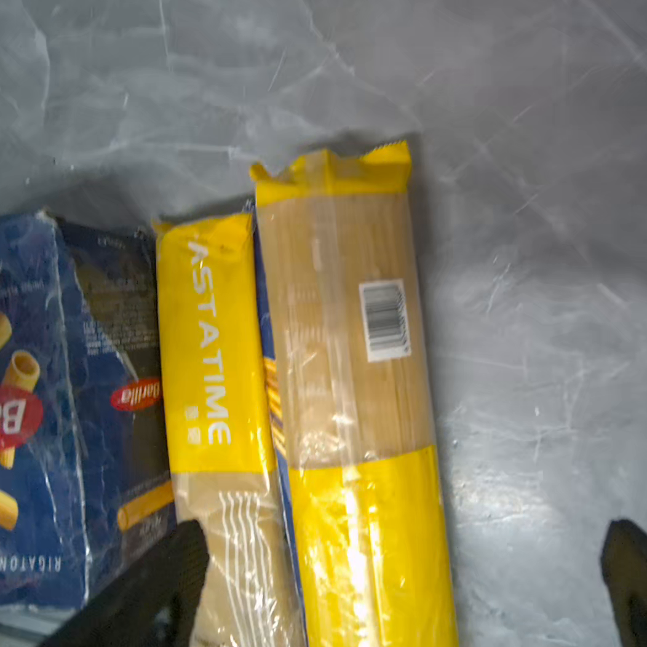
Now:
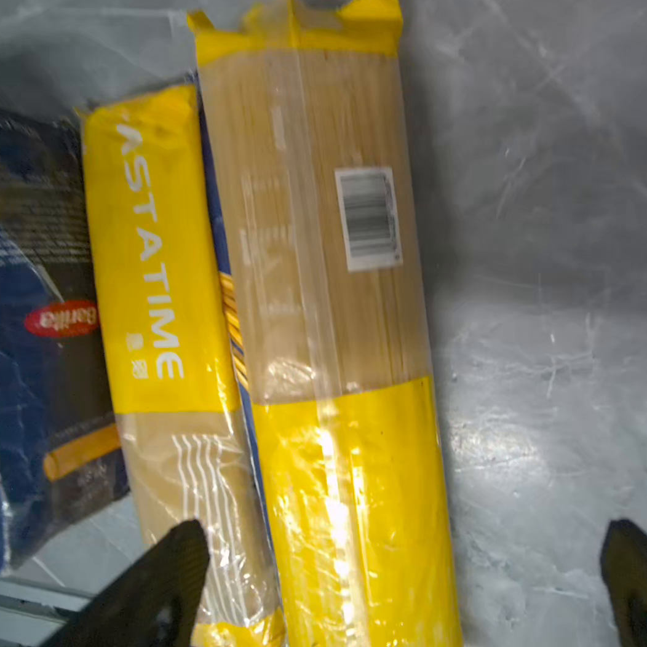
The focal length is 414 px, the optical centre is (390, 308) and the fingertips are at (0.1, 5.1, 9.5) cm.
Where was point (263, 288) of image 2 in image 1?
[301, 375]
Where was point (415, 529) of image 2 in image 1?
[421, 577]
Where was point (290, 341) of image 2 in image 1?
[321, 417]
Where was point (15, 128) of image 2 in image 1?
[110, 244]
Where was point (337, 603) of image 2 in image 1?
[356, 642]
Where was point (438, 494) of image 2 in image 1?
[441, 546]
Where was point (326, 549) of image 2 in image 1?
[347, 593]
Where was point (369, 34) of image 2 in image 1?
[385, 177]
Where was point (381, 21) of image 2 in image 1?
[395, 164]
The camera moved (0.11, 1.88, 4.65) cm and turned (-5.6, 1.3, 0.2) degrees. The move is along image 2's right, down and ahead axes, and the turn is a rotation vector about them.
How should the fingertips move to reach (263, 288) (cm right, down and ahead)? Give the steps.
Match in image 1: (301, 375)
Lens distortion: small, but non-square pixels can throw off triangulation
Depth ≈ 16.6 cm
Right of the camera = (x - centre x) * depth / focal length = (263 - 390) * 16.6 / 414 = -5.1 cm
Down from the camera = (y - centre y) * depth / focal length = (288 - 308) * 16.6 / 414 = -0.8 cm
From the fingertips = (right, down, depth) - fingertips = (-5.1, -0.8, 16.6) - (0.1, 5.1, 9.5) = (-5.2, -5.9, 7.1) cm
Between the fingers? no
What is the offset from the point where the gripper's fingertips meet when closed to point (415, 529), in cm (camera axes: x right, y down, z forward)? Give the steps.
Match in image 1: (421, 577)
Lens distortion: small
With the camera's turn undone = (421, 577) rotated by (5.6, -1.3, -0.2) degrees = (411, 522)
Shift in y = 522 - 529 = -7 px, too small to triangulate
Depth ≈ 17.9 cm
Right of the camera ≈ 1.1 cm
Down from the camera ≈ 9.0 cm
From the fingertips = (right, down, depth) - fingertips = (1.1, 9.0, 17.9) - (0.1, 5.1, 9.5) = (1.0, 3.9, 8.4) cm
Between the fingers? no
